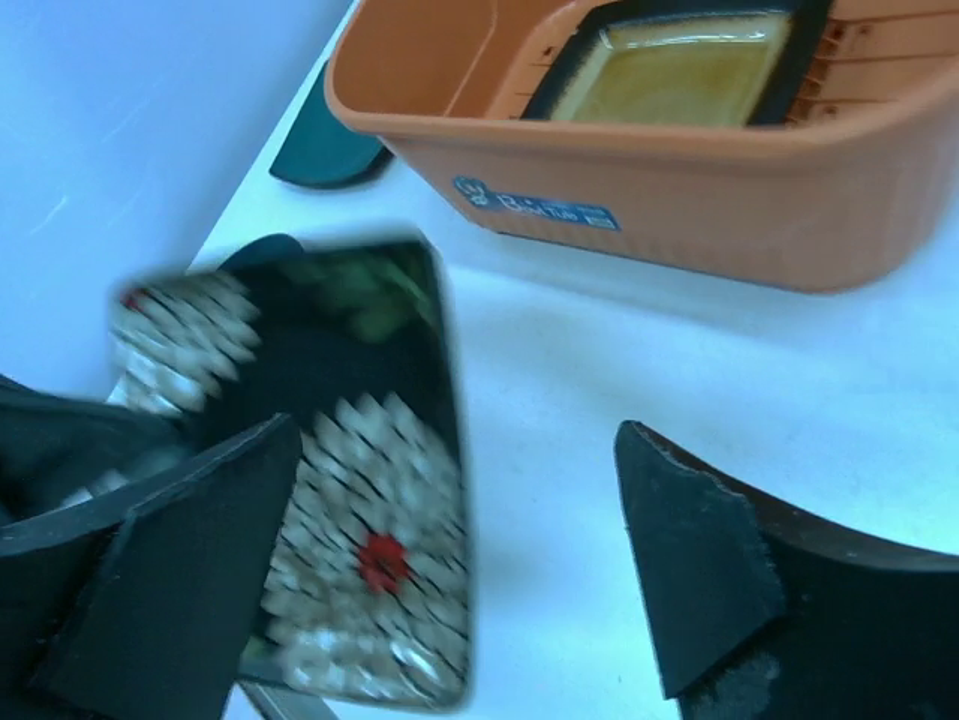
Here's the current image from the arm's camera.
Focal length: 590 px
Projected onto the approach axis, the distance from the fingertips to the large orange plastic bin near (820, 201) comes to 0.131 meters.
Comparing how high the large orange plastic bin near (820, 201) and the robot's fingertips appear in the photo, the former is higher.
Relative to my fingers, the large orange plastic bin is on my right.
